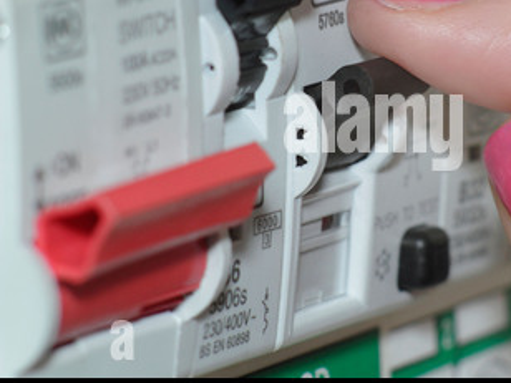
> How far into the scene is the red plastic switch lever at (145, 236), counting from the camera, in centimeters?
The red plastic switch lever at (145, 236) sits about 20.1 cm away.
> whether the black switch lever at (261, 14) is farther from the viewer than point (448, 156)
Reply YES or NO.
NO.
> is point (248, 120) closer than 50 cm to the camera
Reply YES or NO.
YES.
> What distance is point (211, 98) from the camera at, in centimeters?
That's 21.3 cm.
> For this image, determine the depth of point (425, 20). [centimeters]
Approximately 23.1 cm.
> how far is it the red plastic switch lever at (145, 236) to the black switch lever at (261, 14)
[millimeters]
It's about 31 mm.
